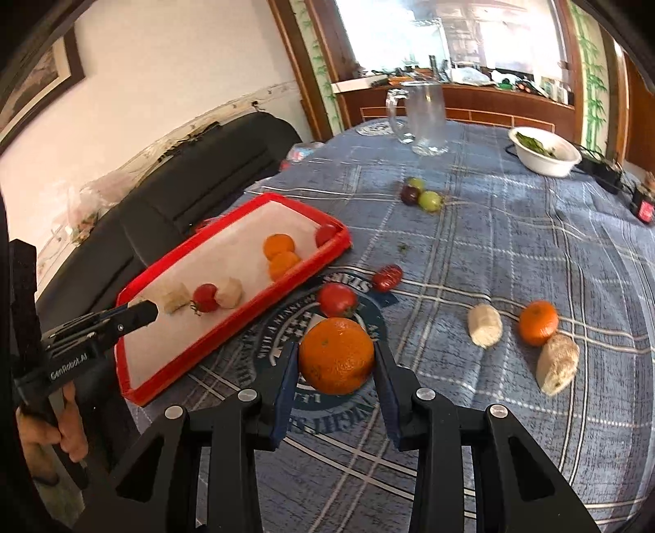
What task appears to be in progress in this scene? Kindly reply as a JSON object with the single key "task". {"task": "picking up pieces of food from the table and placing them in the tray"}
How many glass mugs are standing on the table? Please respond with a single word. One
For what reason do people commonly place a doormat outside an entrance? People place a doormat there so that visitors may wipe dirt and moisture from their shoes before entering.
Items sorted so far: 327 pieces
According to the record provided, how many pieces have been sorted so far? A total of 327 pieces have been sorted so far.
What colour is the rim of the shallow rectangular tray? Bright red
What's the distance to the round orange tangerine at x=336, y=355 from the camera position (cm)? Number only. 10.3
